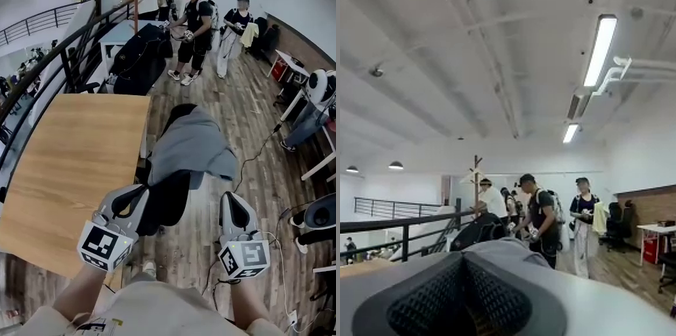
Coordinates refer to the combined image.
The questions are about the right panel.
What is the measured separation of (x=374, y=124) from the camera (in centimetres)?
485.1

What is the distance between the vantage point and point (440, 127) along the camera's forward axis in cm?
582.2

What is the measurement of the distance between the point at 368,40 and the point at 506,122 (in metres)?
4.03

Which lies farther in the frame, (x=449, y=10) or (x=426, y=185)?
(x=426, y=185)

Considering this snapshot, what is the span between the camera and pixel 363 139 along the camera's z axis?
5439 millimetres

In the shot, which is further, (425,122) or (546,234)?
(425,122)

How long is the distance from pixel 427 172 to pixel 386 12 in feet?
18.75

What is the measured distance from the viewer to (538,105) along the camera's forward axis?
4393 mm

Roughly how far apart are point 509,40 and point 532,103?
6.780 ft

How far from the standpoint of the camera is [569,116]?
3.50 meters

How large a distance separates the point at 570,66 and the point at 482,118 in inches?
116.86

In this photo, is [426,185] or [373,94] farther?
[426,185]

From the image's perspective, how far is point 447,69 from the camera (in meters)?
2.98

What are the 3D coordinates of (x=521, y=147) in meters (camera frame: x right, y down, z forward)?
(0.502, -0.731, 6.301)

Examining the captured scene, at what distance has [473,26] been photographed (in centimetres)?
163.2

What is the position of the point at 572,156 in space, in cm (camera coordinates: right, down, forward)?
(211.6, -37.2, 589.2)

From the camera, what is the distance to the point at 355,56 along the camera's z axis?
7.141 feet
